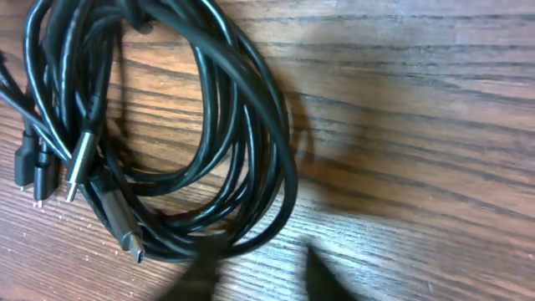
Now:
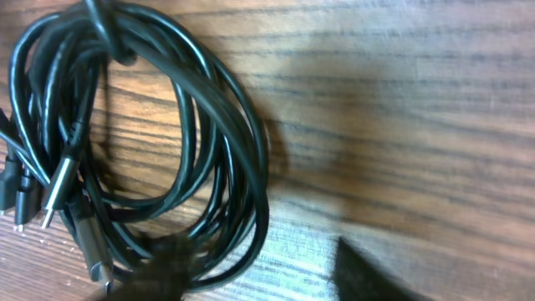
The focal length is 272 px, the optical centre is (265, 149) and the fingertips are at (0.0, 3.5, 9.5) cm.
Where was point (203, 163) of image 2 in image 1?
[221, 137]
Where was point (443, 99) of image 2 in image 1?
[483, 65]
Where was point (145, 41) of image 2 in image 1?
[163, 4]
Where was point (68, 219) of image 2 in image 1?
[88, 194]
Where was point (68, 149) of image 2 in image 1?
[87, 123]
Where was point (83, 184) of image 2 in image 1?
[102, 158]
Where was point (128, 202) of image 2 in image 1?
[146, 177]
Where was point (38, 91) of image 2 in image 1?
[54, 63]
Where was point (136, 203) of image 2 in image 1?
[155, 178]
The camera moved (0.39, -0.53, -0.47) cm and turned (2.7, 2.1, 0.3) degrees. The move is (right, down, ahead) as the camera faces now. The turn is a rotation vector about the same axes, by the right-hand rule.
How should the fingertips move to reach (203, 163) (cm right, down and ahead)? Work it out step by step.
In image 1: (221, 137)
Lens distortion: small
Without the rotation = (221, 137) rotated by (-2.7, -2.1, -0.3) degrees = (211, 150)
Shift in y = 150 - 163 = -13 px
Pixels from centre = 150 - 149 = 1 px
Depth = (focal length * move down - pixels from centre * move ahead) / shift = (272 * (-0.53) - 1 * (-0.47)) / (-13) = (-144.16 - (-0.47)) / (-13) = -143.69 / (-13) = 11.1 cm
Right of the camera = (x - centre x) * depth / focal length = (203 - 265) * 11.1 / 272 = -2.5 cm
Down from the camera = (y - centre y) * depth / focal length = (163 - 149) * 11.1 / 272 = 0.6 cm
From the fingertips = (right, down, depth) - fingertips = (-2.5, 0.6, 11.1) - (0.0, 3.5, 9.5) = (-2.5, -2.9, 1.6) cm
Between the fingers? no
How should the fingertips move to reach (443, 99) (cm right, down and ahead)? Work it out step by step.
In image 1: (483, 65)
Lens distortion: small
Without the rotation = (483, 65) rotated by (-2.7, -2.1, -0.3) degrees = (464, 80)
Shift in x = 464 - 443 = 21 px
Pixels from centre = 464 - 265 = 199 px
Depth = (focal length * move right - pixels from centre * move ahead) / shift = (272 * 0.39 - 199 * (-0.47)) / 21 = (106.08 - (-93.53)) / 21 = 199.61 / 21 = 9.5 cm
Right of the camera = (x - centre x) * depth / focal length = (443 - 265) * 9.5 / 272 = 6.2 cm
Down from the camera = (y - centre y) * depth / focal length = (99 - 149) * 9.5 / 272 = -1.7 cm
From the fingertips = (right, down, depth) - fingertips = (6.2, -1.7, 9.5) - (0.0, 3.5, 9.5) = (6.2, -5.2, 0.0) cm
Between the fingers? no
